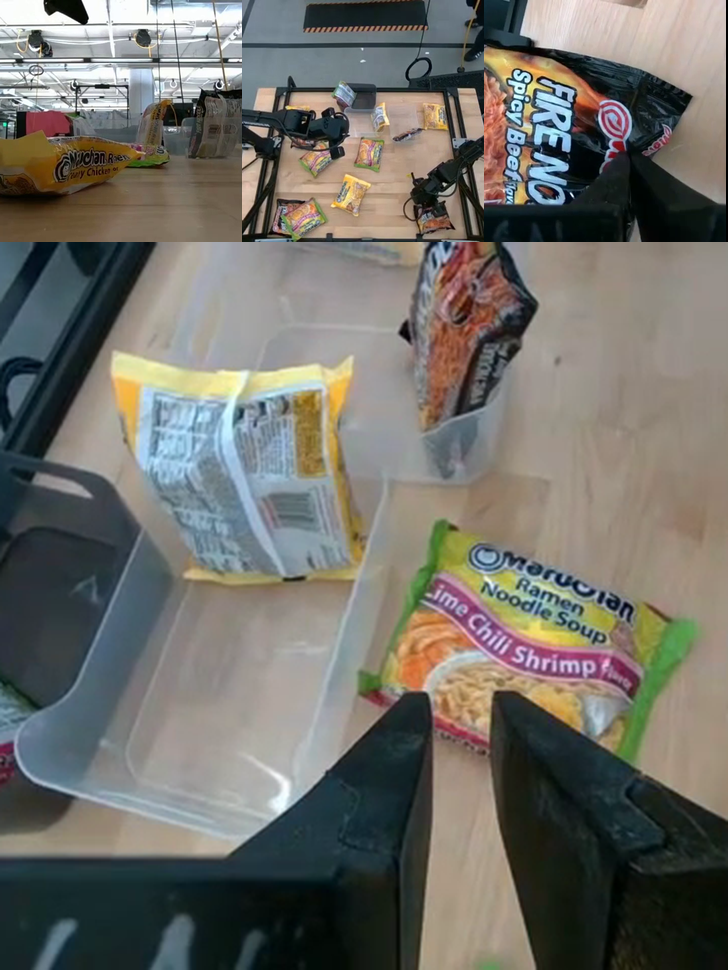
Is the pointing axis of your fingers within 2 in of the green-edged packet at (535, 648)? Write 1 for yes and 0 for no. 0
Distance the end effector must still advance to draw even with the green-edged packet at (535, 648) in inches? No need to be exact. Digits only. 8
